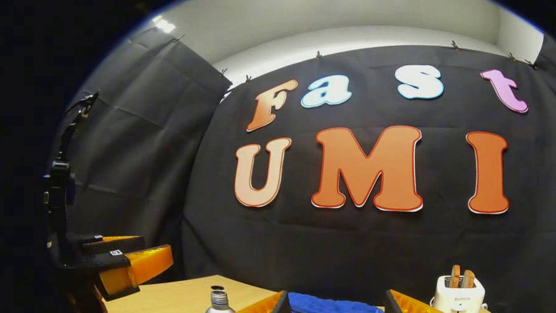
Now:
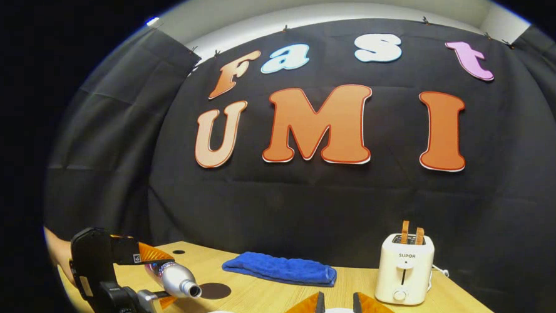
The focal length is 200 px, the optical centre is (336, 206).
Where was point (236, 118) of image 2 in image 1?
[280, 156]
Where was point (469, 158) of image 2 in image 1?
[511, 198]
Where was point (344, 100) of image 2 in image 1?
[395, 144]
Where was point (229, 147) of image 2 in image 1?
[274, 188]
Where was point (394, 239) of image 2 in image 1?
[445, 282]
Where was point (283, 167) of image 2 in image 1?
[334, 212]
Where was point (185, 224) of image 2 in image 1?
[222, 258]
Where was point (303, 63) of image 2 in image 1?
[346, 97]
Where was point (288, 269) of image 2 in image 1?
[338, 311]
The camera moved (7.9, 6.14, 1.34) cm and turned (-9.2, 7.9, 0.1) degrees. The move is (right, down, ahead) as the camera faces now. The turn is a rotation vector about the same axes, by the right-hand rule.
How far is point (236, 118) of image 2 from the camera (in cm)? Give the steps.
Same point in image 1: (280, 156)
Lens distortion: too large to triangulate
Depth by eye ≈ 70.4 cm
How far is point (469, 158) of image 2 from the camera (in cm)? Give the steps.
Same point in image 1: (511, 198)
Lens distortion: too large to triangulate
Depth by eye ≈ 48.6 cm
